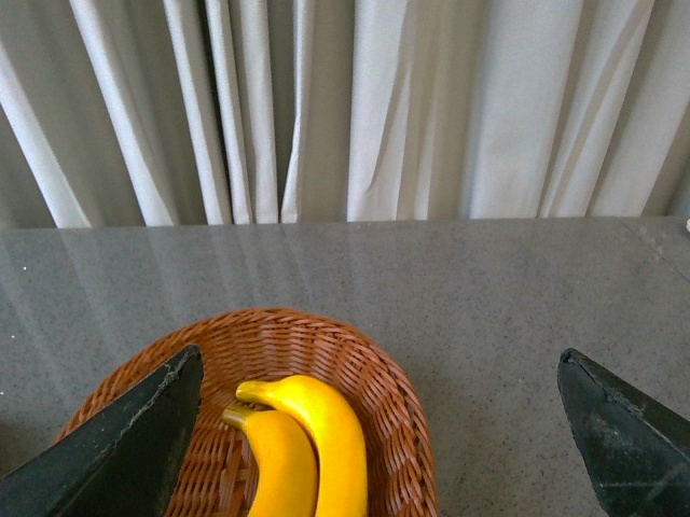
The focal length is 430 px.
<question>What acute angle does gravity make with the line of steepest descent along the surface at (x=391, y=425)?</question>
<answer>roughly 27°</answer>
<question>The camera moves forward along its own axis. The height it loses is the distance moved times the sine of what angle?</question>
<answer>roughly 33°</answer>
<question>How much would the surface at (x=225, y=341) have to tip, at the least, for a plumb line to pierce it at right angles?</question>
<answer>roughly 63°</answer>
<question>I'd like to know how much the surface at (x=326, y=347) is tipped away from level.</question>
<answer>roughly 70°</answer>
